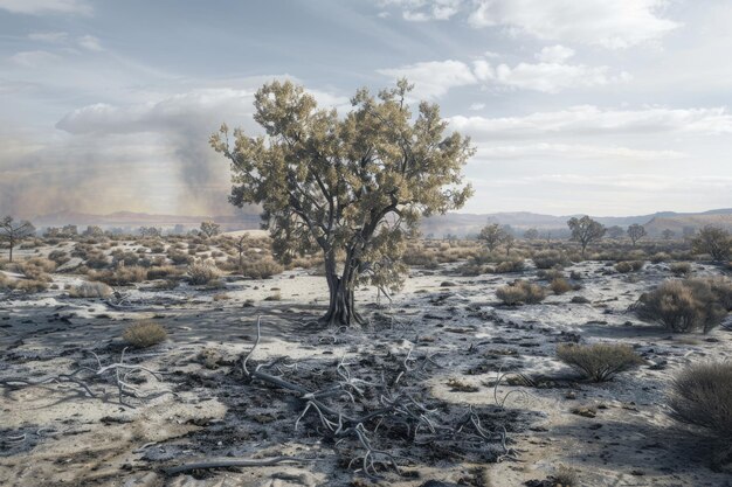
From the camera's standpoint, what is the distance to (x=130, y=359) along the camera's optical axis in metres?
12.2

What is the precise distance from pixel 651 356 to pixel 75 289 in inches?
1017

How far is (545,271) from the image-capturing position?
3127 cm

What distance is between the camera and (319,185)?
57.8 ft

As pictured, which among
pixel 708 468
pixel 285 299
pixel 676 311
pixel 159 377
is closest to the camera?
pixel 708 468

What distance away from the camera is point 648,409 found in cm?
941

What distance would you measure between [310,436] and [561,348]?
7.27 meters

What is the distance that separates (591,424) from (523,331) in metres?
8.68

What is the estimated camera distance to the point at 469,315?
19.5 meters

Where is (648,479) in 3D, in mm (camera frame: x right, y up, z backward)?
(3852, -3222, -6562)

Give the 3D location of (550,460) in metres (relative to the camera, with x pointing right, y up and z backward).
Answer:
(2.78, -3.28, -7.27)

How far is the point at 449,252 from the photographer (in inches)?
2138

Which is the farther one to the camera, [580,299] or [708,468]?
[580,299]

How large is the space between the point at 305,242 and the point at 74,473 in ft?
41.0

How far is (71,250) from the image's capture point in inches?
1772

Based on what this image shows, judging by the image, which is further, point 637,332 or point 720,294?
point 720,294

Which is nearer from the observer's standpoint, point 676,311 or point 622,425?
point 622,425

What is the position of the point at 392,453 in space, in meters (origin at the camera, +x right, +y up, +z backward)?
(0.42, -3.35, -7.66)

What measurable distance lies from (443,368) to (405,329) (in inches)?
183

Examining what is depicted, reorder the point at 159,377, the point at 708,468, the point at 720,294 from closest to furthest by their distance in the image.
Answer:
the point at 708,468, the point at 159,377, the point at 720,294

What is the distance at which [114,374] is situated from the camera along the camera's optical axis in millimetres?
10883

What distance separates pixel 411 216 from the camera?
53.8 ft

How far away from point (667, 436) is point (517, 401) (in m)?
2.73
